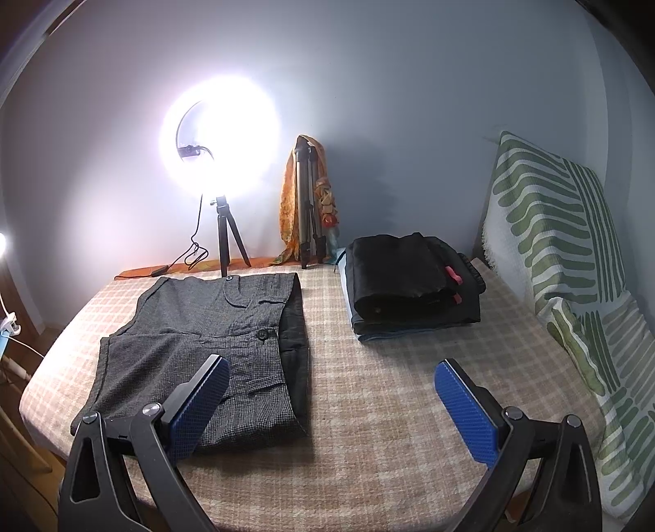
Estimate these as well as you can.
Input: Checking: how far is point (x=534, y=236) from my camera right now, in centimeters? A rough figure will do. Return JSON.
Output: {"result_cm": 46}
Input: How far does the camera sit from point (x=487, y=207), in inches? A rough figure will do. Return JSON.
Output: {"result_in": 25}
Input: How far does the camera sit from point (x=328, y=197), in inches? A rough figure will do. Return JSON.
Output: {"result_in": 22}
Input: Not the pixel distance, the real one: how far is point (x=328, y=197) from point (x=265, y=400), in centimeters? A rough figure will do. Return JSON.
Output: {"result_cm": 45}
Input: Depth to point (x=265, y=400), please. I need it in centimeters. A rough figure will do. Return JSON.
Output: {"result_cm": 29}
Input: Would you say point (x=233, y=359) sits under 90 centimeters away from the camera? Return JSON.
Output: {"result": true}
